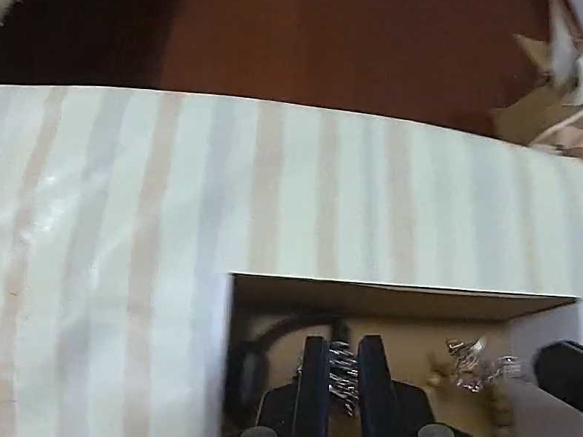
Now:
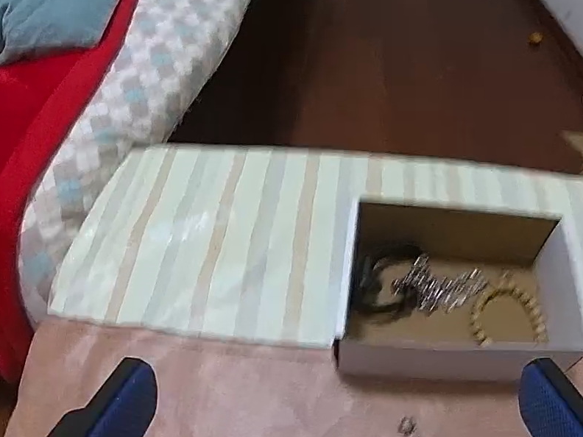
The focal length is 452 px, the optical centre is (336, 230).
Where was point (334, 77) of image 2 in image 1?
out of view
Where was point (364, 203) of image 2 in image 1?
[240, 274]
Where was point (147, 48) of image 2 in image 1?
out of view
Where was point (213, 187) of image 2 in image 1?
[11, 169]
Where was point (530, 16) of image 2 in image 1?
out of view
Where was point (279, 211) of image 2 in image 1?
[106, 217]
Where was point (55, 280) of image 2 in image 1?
out of view
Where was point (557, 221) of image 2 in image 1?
[570, 300]
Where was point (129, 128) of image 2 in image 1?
out of view
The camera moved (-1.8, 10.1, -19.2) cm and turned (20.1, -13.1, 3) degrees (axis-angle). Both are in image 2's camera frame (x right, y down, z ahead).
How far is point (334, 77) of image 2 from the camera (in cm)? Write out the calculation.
Match in image 1: out of view, so can't triangulate
Depth by eye ≈ 134.7 cm
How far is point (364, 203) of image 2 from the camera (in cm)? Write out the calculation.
Match in image 1: (240, 274)
Lens distortion: small
With the camera's turn undone = (240, 274) rotated by (-20.1, 13.1, -3) degrees = (348, 447)
Parallax in y = 447 − 203 = 244 px
Pixels from centre = 447 − 230 = 217 px
Depth = (focal length × move down − pixels from centre × move ahead) / parallax = (452 × 10.1 − 217 × (-19.2)) / 244 = (4565.2 − (-4166.4)) / 244 = 8731.6 / 244 = 35.8 cm
